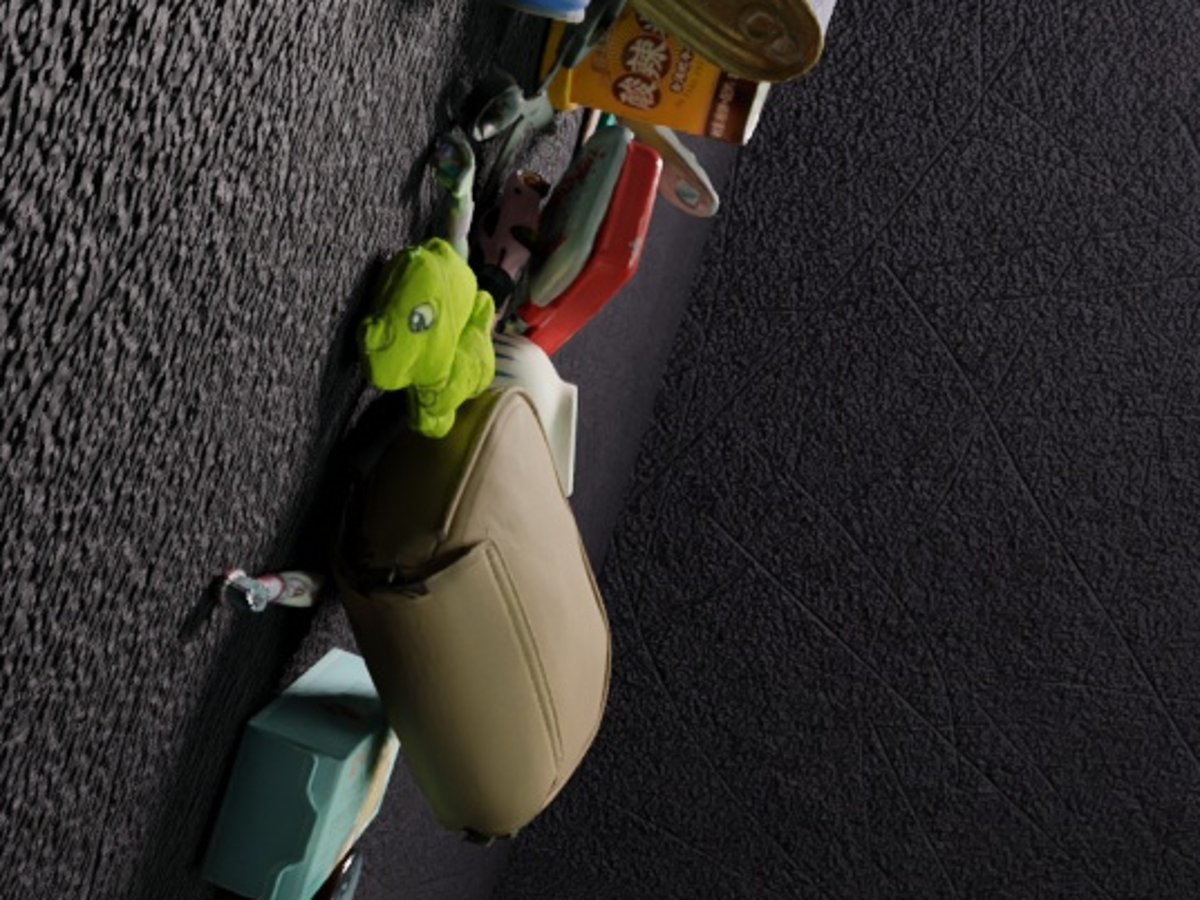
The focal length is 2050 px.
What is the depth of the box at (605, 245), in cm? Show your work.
Opposite edges: (659, 157), (527, 339)
Actual size ≈ 11.8 cm
Size in pixels = √((659 - 527)² + (339 - 157)²) = 225 px
Depth = focal length × actual size / size in pixels = 2050 × 11.8 / 225 = 107.5 cm
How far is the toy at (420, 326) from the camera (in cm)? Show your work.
Opposite edges: (428, 239), (428, 438)
Actual size ≈ 8.5 cm
Size in pixels = 438 - 239 = 199 px
Depth = focal length × actual size / size in pixels = 2050 × 8.5 / 199 = 87.6 cm
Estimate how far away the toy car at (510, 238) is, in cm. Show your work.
Opposite edges: (538, 173), (502, 321)
Actual size ≈ 7.8 cm
Size in pixels = √((538 - 502)² + (321 - 173)²) = 152 px
Depth = focal length × actual size / size in pixels = 2050 × 7.8 / 152 = 105.2 cm
